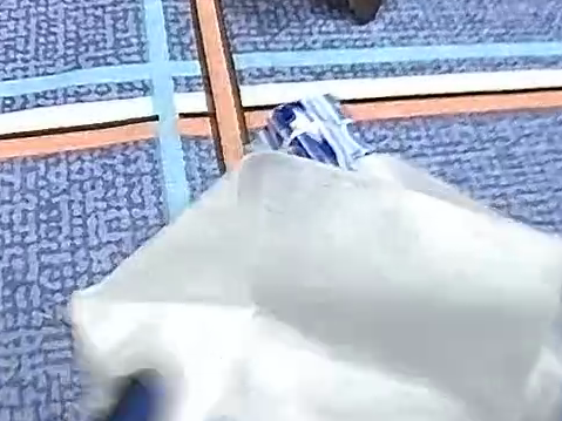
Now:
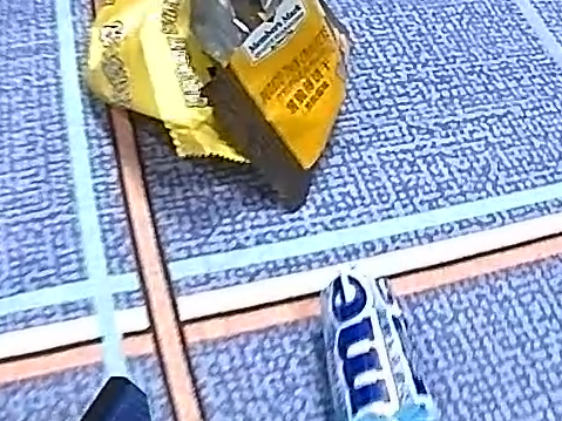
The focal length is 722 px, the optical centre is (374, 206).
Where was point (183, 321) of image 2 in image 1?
[245, 108]
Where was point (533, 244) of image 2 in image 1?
out of view
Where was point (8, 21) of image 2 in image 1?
out of view
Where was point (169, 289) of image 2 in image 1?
[232, 77]
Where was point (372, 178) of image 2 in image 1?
[440, 7]
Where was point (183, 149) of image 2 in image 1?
out of view
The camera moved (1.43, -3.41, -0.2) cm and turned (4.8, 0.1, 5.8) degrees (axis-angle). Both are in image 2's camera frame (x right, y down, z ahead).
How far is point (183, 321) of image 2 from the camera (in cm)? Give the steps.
Match in image 1: (245, 108)
Lens distortion: too large to triangulate
Depth: about 17.1 cm
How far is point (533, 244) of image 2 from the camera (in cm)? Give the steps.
Match in image 1: out of view, so can't triangulate
Depth: about 20.3 cm
